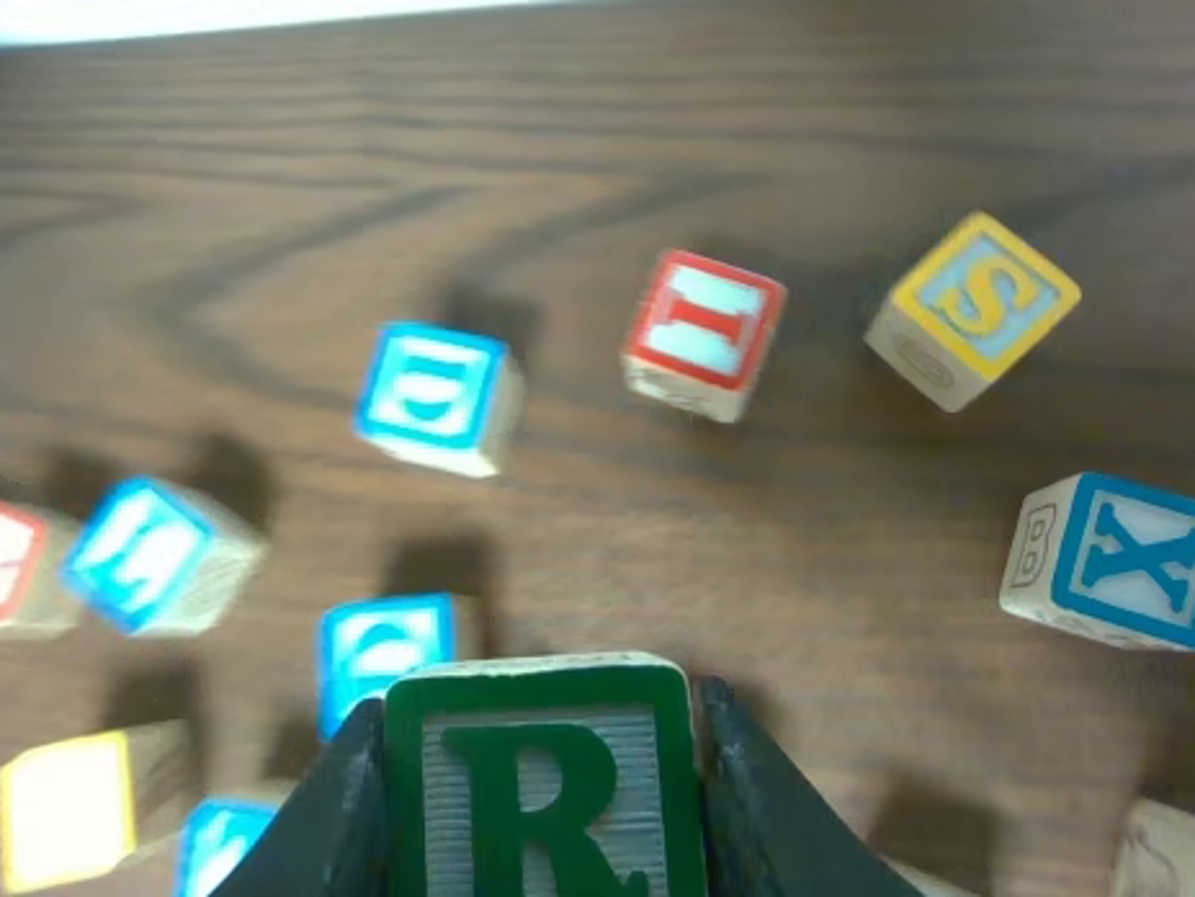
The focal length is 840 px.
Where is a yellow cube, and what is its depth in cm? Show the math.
Pixel: (982, 297)
Opposite edges: (920, 262), (1018, 360)
Span in pixels = sqrt((1018 - 920)^2 + (360 - 262)^2) = 139 px
Actual span: about 3.1 cm
Depth = focal length * actual span / span in pixels = 840 * 3.1 / 139 = 18.7 cm
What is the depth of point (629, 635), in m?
0.218
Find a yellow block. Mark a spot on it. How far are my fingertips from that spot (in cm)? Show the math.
Where the fingertips would meet: at (518, 766), depth: about 9.5 cm
Yellow block: at (68, 833), depth: about 20.4 cm
Ahead = object depth - fingertip depth = 20.4 - 9.5 = 10.9 cm
Right of the fingertips: about -11.1 cm
Down from the fingertips: about 5.7 cm
Distance = sqrt(ahead^2 + right^2 + down^2) = sqrt(10.9^2 + (-11.1)^2 + 5.7^2) = 16.6 cm
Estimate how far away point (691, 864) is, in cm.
7.8
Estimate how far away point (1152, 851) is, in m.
0.175
